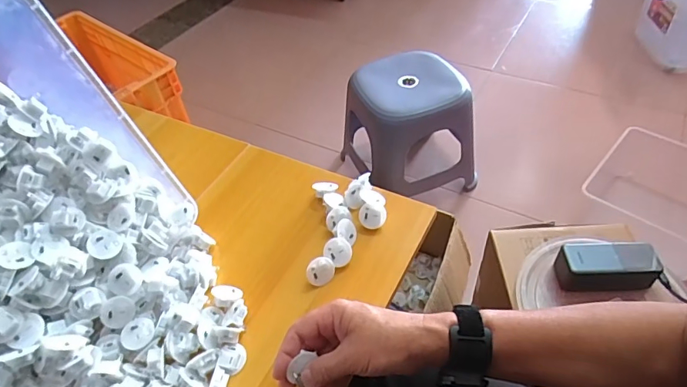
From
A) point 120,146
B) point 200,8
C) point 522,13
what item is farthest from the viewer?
point 200,8

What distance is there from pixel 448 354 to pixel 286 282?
0.706ft

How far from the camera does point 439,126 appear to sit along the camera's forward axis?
1.07 m

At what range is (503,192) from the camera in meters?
1.59

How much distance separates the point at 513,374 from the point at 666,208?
101.2cm

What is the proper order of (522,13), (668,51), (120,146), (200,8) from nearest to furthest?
(120,146)
(668,51)
(522,13)
(200,8)

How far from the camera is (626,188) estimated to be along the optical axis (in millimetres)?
1185

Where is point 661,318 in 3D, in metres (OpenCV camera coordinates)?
(0.257, 0.101, 0.374)

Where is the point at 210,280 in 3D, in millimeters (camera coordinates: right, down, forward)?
(-151, 99, 525)

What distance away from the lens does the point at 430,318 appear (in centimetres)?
40.9

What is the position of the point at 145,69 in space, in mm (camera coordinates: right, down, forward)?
(-561, -350, 1307)

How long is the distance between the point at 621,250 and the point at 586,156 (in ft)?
3.16

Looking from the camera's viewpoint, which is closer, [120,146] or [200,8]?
[120,146]

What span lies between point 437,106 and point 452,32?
79.7 centimetres

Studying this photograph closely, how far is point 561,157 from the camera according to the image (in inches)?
60.48

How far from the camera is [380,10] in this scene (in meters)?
1.78

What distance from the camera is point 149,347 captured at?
0.47m

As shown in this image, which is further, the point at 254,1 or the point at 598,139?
the point at 254,1

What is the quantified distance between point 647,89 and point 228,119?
1.29 m

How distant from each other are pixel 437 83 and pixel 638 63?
79.8 cm

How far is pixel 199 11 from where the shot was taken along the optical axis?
1937mm

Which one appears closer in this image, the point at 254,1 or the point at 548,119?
the point at 548,119

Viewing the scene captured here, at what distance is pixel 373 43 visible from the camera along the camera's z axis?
5.669 ft
